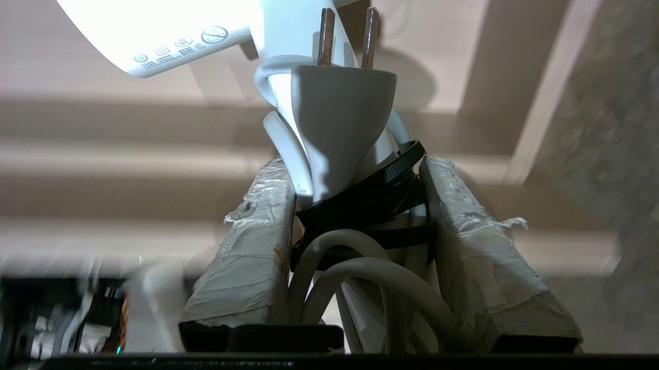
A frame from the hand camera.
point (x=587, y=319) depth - 328 millimeters
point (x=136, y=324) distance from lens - 586 millimeters
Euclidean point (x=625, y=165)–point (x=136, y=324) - 727 millimeters
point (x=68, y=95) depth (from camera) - 331 millimeters
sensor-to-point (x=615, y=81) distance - 299 millimeters
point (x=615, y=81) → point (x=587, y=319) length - 231 millimeters
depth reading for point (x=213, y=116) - 325 millimeters
